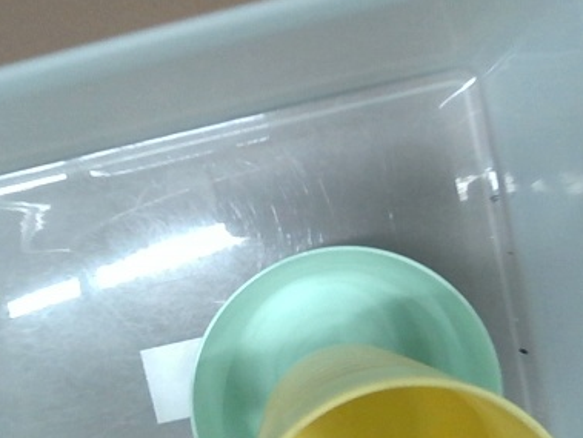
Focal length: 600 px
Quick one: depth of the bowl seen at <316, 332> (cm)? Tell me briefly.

25.2 cm from the camera.

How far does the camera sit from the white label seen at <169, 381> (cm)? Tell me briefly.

27.2 cm or so.

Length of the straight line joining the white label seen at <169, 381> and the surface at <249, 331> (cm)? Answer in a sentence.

They're about 5.5 cm apart.

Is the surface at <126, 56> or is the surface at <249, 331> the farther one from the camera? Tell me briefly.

Probably the surface at <249, 331>.

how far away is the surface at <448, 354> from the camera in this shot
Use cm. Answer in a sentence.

The surface at <448, 354> sits about 23.4 cm away.

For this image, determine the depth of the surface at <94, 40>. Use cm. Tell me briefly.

About 27.7 cm from the camera.

